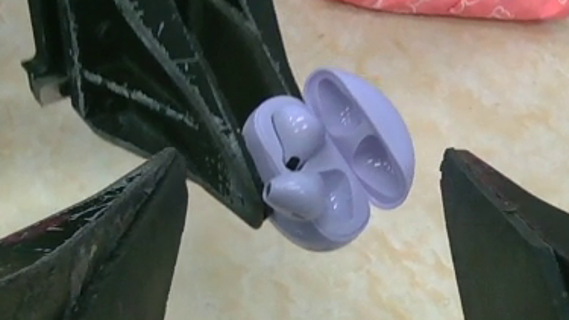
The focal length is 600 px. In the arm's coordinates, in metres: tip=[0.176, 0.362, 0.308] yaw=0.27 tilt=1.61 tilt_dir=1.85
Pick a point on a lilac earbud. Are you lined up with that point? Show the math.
Lilac earbud: at (301, 135)
Where the gripper would land if lowered vertically: (298, 207)
Offset right in the image: about -0.001 m
Offset up in the image: about 0.018 m
Image right, in the arm's axes = (cos(yaw), sin(yaw)) = (cos(0.27), sin(0.27)) = (0.964, 0.267)
Image up, in the arm's axes = (-sin(yaw), cos(yaw)) = (-0.267, 0.964)
Move = offset right * image right + offset up * image up = -0.001 * (0.964, 0.267) + 0.018 * (-0.267, 0.964) = (-0.006, 0.017) m
New position = tip + move = (0.176, 0.362) + (-0.006, 0.017) = (0.170, 0.379) m
Distance to move = sqrt((-0.006)^2 + 0.017^2) = 0.018 m
Lined up (within 0.02 m)? 0.018 < 0.02, so yes
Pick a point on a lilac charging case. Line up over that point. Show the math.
Lilac charging case: at (366, 158)
Where the gripper would land if lowered vertically: (298, 207)
Offset right in the image: about 0.019 m
Offset up in the image: about 0.017 m
Image right, in the arm's axes = (cos(yaw), sin(yaw)) = (cos(0.27), sin(0.27)) = (0.964, 0.267)
Image up, in the arm's axes = (-sin(yaw), cos(yaw)) = (-0.267, 0.964)
Move = offset right * image right + offset up * image up = 0.019 * (0.964, 0.267) + 0.017 * (-0.267, 0.964) = (0.014, 0.021) m
New position = tip + move = (0.176, 0.362) + (0.014, 0.021) = (0.190, 0.383) m
Distance to move = sqrt(0.014^2 + 0.021^2) = 0.025 m
Lined up before the move (within 0.02 m)? 0.025 >= 0.02, so no
